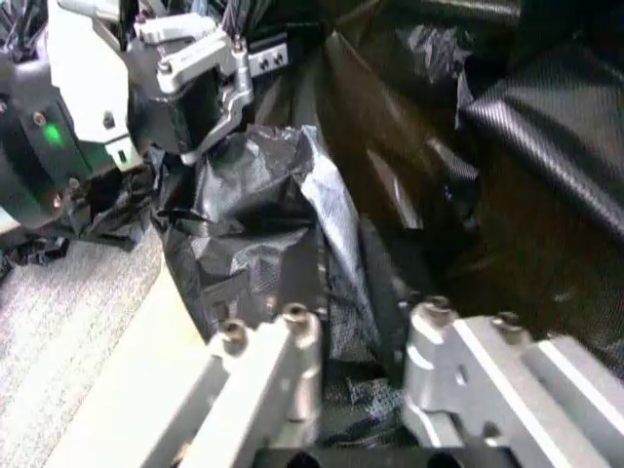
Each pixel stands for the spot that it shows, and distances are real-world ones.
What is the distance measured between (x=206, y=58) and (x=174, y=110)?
0.026 metres

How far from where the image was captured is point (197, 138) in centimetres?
16.9

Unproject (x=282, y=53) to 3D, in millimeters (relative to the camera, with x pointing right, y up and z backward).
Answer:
(-16, 88, -201)

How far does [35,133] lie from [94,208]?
23.26 inches

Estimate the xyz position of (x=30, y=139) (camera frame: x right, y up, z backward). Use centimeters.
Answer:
(-15.8, 4.1, -17.8)

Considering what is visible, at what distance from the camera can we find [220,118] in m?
0.182

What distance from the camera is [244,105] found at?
0.621 feet

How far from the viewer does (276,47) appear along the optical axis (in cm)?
19.9

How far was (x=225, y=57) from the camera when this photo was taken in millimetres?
170

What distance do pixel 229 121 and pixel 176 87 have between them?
0.120 ft

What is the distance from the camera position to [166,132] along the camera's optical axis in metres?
0.162

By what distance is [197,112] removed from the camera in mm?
165

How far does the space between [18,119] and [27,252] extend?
861 mm

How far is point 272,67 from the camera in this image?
20.2 cm

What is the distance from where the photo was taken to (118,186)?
28.04 inches

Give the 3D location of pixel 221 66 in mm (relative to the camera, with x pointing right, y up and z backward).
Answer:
(-47, 69, -170)
